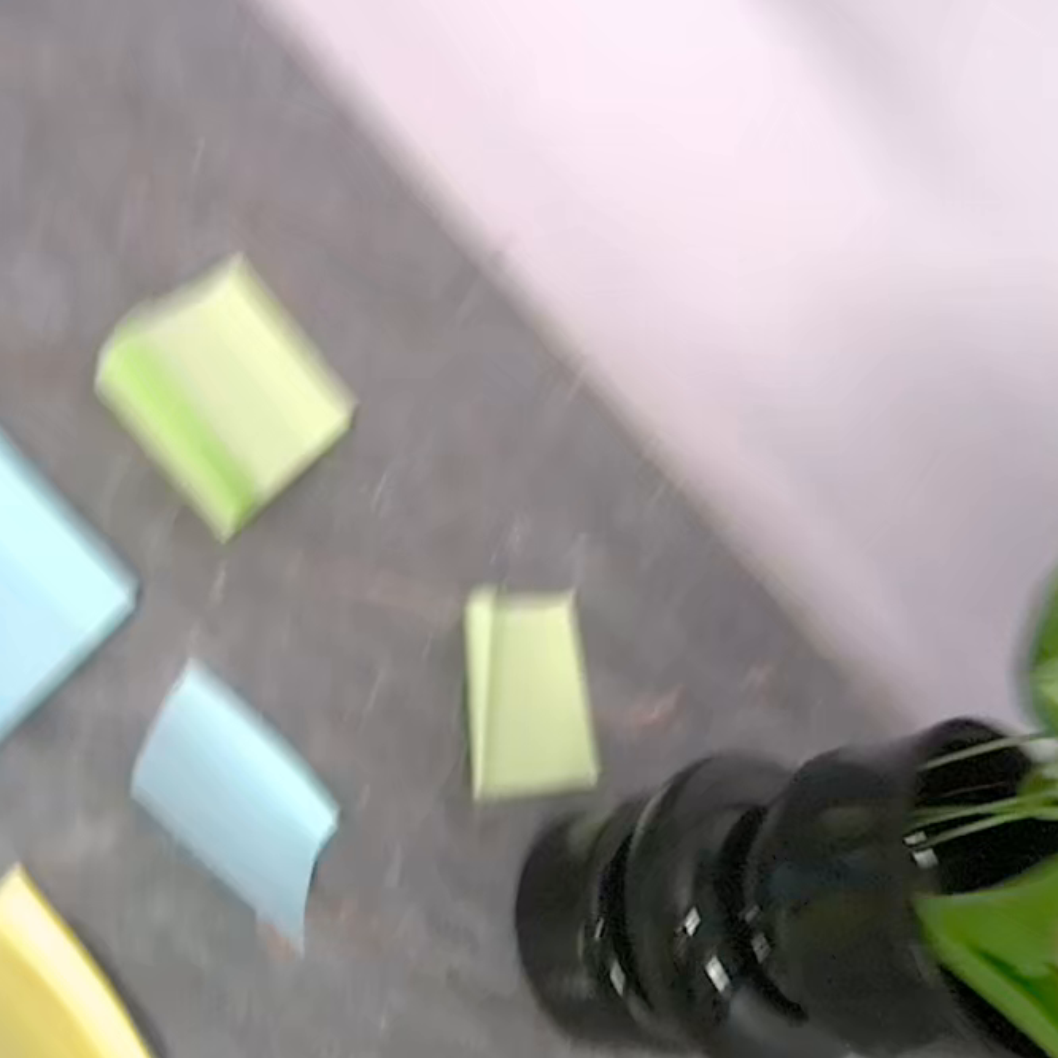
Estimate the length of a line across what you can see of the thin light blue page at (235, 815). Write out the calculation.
True size ≈ 5.2 cm
Opposite edges: (195, 858), (295, 752)
Size in pixels = √((295 − 195)² + (858 − 752)²) = 146 px
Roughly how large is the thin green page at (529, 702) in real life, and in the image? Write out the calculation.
True size ≈ 8.5 cm
Opposite edges: (521, 591), (536, 796)
Size in pixels = √((536 − 521)² + (796 − 591)²) = 206 px
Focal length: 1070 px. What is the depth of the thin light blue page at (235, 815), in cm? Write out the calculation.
Distance from the camera = focal length × true size ÷ size in pixels = 1070 × 5.2 ÷ 146 = 38.1 cm
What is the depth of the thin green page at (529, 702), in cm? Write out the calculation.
Distance from the camera = focal length × true size ÷ size in pixels = 1070 × 8.5 ÷ 206 = 44.2 cm
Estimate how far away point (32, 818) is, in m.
0.35
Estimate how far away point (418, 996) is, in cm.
40.1
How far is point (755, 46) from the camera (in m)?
0.43
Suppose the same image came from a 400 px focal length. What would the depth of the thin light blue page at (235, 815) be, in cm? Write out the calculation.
Distance from the camera = focal length × true size ÷ size in pixels = 400 × 5.2 ÷ 146 = 14.2 cm
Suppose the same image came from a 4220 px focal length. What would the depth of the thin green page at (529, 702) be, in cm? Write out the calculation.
Distance from the camera = focal length × true size ÷ size in pixels = 4220 × 8.5 ÷ 206 = 174.1 cm
